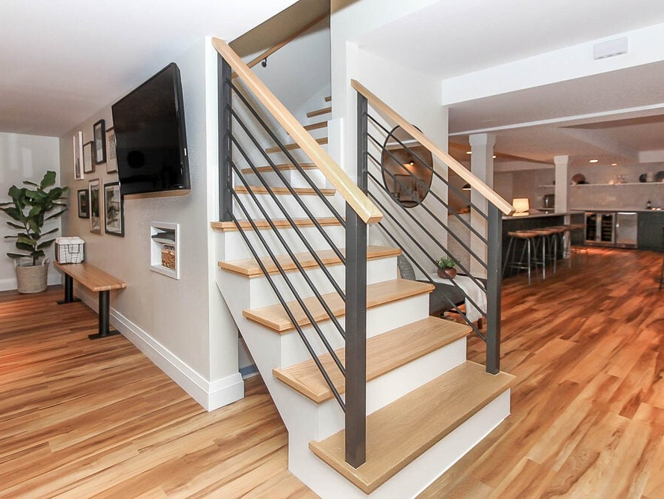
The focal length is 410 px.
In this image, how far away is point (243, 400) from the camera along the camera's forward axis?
2.59 m

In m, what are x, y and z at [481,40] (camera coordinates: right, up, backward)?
(1.03, 1.45, -2.89)

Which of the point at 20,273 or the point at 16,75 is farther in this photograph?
the point at 20,273

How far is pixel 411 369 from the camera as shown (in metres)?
2.10

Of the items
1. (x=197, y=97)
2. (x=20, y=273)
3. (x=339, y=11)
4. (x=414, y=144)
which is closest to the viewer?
(x=197, y=97)

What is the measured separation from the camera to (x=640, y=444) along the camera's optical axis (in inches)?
82.8

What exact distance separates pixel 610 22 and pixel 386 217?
191 centimetres

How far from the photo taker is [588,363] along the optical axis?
311cm

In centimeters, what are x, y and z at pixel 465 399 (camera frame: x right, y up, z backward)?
(66, -74, -206)

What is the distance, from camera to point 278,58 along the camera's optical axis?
3.81m

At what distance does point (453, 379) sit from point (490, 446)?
0.35 metres

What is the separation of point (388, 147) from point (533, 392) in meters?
2.24

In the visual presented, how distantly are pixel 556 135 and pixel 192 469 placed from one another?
20.8 feet

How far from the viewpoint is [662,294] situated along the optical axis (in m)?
5.38

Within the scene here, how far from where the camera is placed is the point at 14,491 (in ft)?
5.77

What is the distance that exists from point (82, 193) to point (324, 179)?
11.0ft

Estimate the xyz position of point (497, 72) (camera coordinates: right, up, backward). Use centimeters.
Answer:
(138, 148, -350)

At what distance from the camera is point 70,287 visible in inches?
197

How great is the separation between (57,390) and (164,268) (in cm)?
103

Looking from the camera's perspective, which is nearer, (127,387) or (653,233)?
(127,387)

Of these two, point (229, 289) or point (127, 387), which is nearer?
point (229, 289)

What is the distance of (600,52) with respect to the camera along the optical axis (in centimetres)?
292

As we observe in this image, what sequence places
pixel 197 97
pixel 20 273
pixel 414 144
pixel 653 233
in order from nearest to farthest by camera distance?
pixel 197 97 < pixel 414 144 < pixel 20 273 < pixel 653 233
